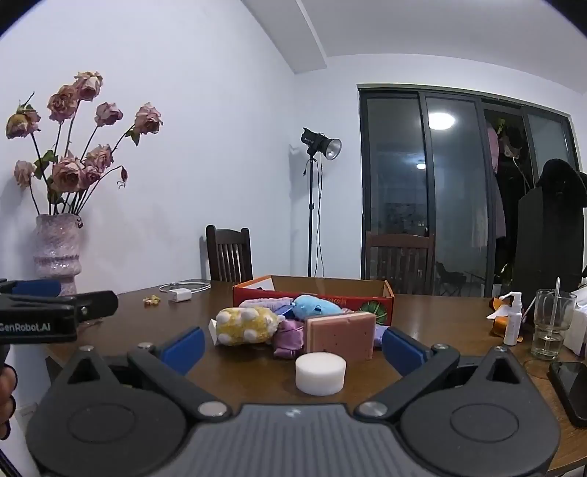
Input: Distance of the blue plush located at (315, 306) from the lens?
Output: 427 mm
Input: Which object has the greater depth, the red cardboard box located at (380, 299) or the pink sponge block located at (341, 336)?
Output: the red cardboard box
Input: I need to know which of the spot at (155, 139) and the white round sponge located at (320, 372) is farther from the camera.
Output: the spot at (155, 139)
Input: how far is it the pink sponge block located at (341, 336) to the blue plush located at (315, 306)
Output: 86 mm
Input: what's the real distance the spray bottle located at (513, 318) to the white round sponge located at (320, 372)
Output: 370 mm
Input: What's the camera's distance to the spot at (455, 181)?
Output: 1977 mm
